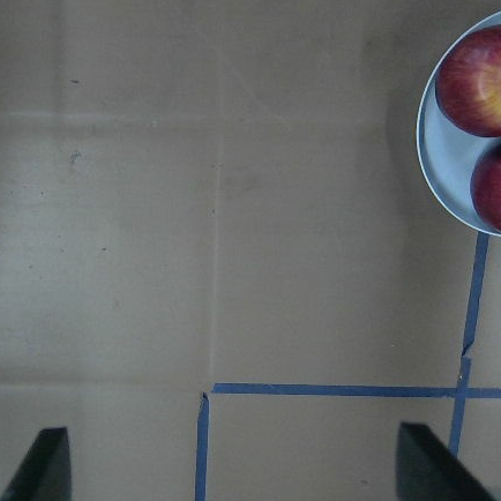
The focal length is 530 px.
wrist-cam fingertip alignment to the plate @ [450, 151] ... Right 20.1 centimetres, up 10.8 centimetres.
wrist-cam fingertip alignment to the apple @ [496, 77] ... Right 19.9 centimetres, up 15.4 centimetres.
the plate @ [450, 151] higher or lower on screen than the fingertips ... Higher.
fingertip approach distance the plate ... 28.9 centimetres.
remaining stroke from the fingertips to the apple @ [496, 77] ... 22.1 centimetres.
